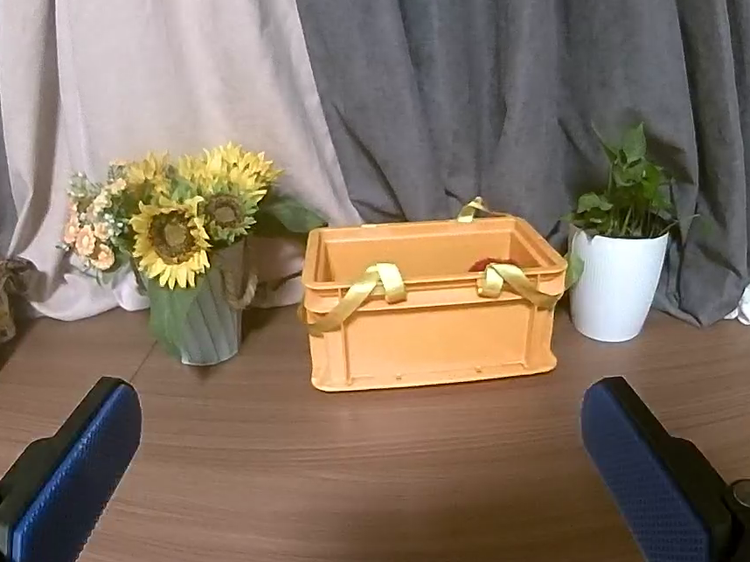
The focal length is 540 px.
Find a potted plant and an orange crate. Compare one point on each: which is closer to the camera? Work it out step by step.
Potted plant: pixel (621, 227), depth: about 64.9 cm
Orange crate: pixel (452, 334), depth: about 58.2 cm
Comparison: 58.2 < 64.9
Closer to the camera: orange crate
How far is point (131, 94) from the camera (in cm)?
66.9
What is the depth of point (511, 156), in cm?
70.1
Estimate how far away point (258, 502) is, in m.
0.44
